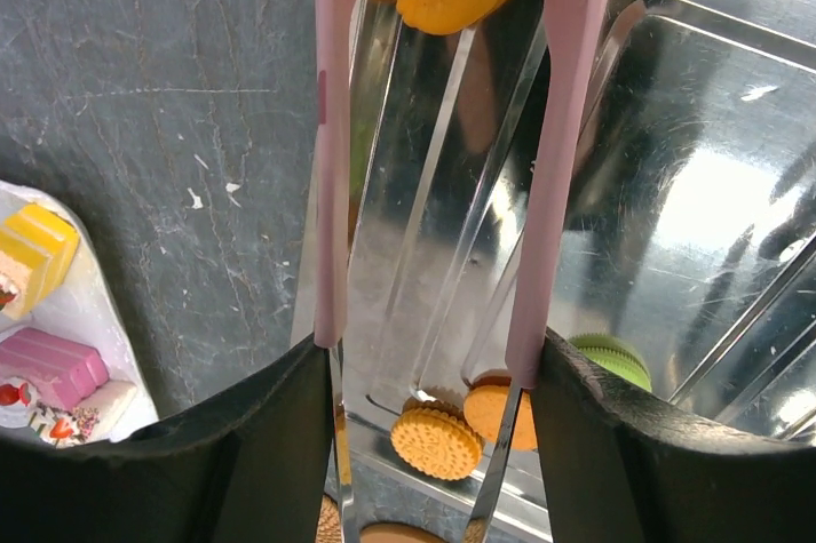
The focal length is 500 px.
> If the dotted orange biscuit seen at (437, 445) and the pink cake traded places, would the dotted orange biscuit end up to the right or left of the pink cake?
left
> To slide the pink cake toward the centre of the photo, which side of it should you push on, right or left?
left
